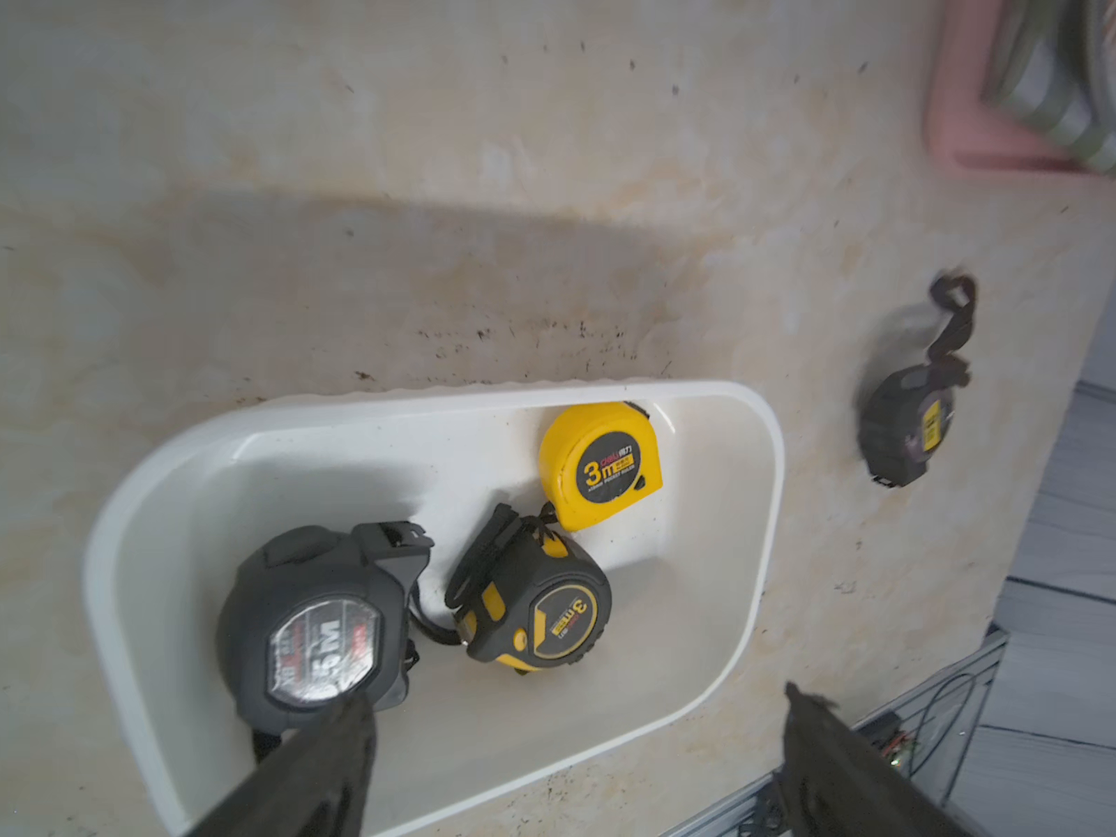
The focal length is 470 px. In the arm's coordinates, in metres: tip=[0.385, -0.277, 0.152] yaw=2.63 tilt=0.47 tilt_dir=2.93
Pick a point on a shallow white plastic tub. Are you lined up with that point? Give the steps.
Shallow white plastic tub: at (420, 457)
Where the gripper would land: (428, 467)
Offset right in the picture ≈ -0.003 m
Offset up in the picture ≈ 0.005 m
Picture right, in the arm's axes = (cos(yaw), sin(yaw)) = (cos(2.63), sin(2.63)) = (-0.872, 0.490)
Picture up, in the arm's axes = (-sin(yaw), cos(yaw)) = (-0.490, -0.872)
Move = offset right * picture right + offset up * picture up = -0.003 * (-0.872, 0.490) + 0.005 * (-0.490, -0.872) = (0.000, -0.006) m
Goal = tip + move = (0.385, -0.277) + (0.000, -0.006) = (0.385, -0.283) m
Length of the move = sqrt(0.000^2 + (-0.006)^2) = 0.006 m
Lined up (within 0.02 m)? 0.006 < 0.02, so yes
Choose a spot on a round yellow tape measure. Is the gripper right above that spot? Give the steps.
Round yellow tape measure: at (601, 448)
Where the gripper would land: (428, 467)
Offset right in the picture ≈ 0.072 m
Offset up in the picture ≈ 0.007 m
Picture right, in the arm's axes = (cos(yaw), sin(yaw)) = (cos(2.63), sin(2.63)) = (-0.872, 0.490)
Picture up, in the arm's axes = (-sin(yaw), cos(yaw)) = (-0.490, -0.872)
Move = offset right * picture right + offset up * picture up = 0.072 * (-0.872, 0.490) + 0.007 * (-0.490, -0.872) = (-0.066, 0.029) m
Goal = tip + move = (0.385, -0.277) + (-0.066, 0.029) = (0.319, -0.248) m
Length of the move = sqrt((-0.066)^2 + 0.029^2) = 0.072 m
Lined up (within 0.02 m)? 0.072 >= 0.02, so no
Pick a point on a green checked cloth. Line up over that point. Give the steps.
Green checked cloth: at (1034, 88)
Where the gripper would land: (428, 467)
Offset right in the picture ≈ 0.340 m
Offset up in the picture ≈ 0.168 m
Picture right, in the arm's axes = (cos(yaw), sin(yaw)) = (cos(2.63), sin(2.63)) = (-0.872, 0.490)
Picture up, in the arm's axes = (-sin(yaw), cos(yaw)) = (-0.490, -0.872)
Move = offset right * picture right + offset up * picture up = 0.340 * (-0.872, 0.490) + 0.168 * (-0.490, -0.872) = (-0.379, 0.020) m
Goal = tip + move = (0.385, -0.277) + (-0.379, 0.020) = (0.006, -0.257) m
Length of the move = sqrt((-0.379)^2 + 0.020^2) = 0.380 m
Lined up before moving (within 0.02 m)? 0.380 >= 0.02, so no
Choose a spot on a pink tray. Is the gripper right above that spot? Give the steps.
Pink tray: at (978, 141)
Where the gripper would land: (428, 467)
Offset right in the picture ≈ 0.331 m
Offset up in the picture ≈ 0.147 m
Picture right, in the arm's axes = (cos(yaw), sin(yaw)) = (cos(2.63), sin(2.63)) = (-0.872, 0.490)
Picture up, in the arm's axes = (-sin(yaw), cos(yaw)) = (-0.490, -0.872)
Move = offset right * picture right + offset up * picture up = 0.331 * (-0.872, 0.490) + 0.147 * (-0.490, -0.872) = (-0.361, 0.034) m
Goal = tip + move = (0.385, -0.277) + (-0.361, 0.034) = (0.024, -0.243) m
Length of the move = sqrt((-0.361)^2 + 0.034^2) = 0.363 m
Lined up (within 0.02 m)? 0.363 >= 0.02, so no
